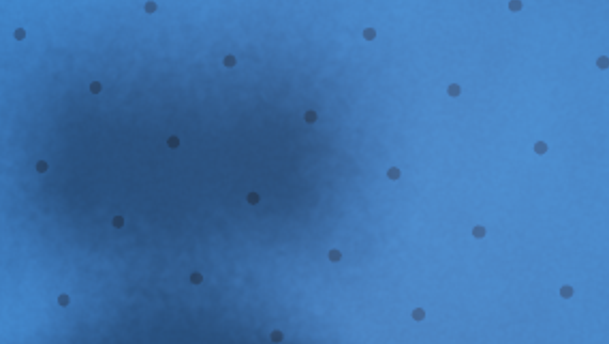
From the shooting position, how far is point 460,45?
0.127 m

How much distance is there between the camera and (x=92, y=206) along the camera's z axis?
124mm

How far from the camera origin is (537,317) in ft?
0.408

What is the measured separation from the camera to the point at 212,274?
12.4cm

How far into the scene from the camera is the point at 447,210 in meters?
0.125

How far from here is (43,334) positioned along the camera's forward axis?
0.403 feet
